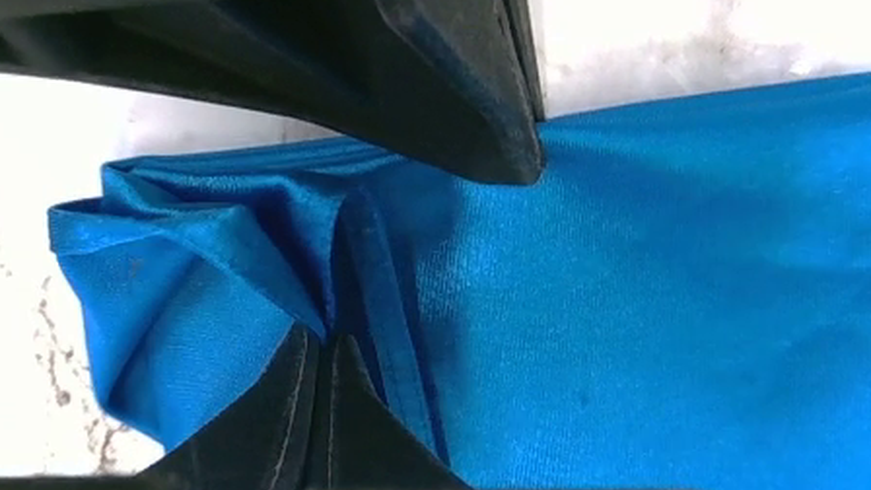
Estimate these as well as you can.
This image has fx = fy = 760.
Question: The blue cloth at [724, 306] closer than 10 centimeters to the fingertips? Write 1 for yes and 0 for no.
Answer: 1

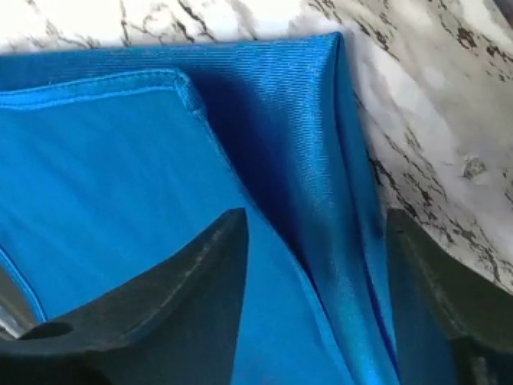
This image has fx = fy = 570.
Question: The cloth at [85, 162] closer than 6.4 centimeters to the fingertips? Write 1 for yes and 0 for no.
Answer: 0

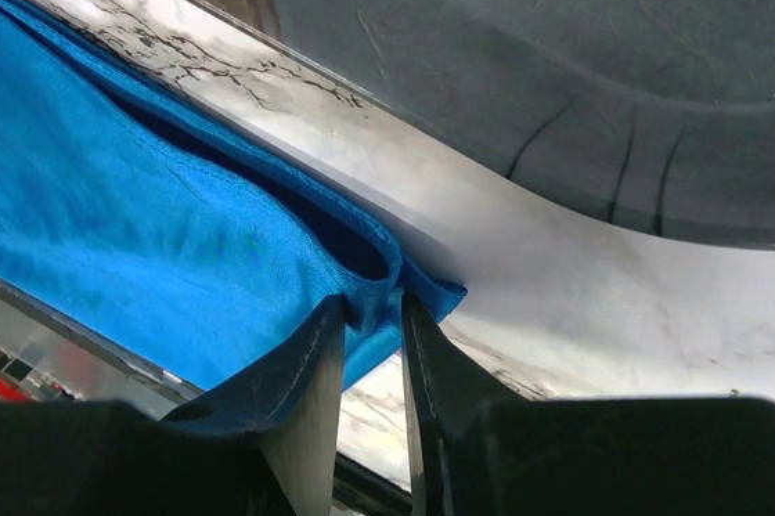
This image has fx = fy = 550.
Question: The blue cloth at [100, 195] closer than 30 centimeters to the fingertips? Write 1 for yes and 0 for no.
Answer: 1

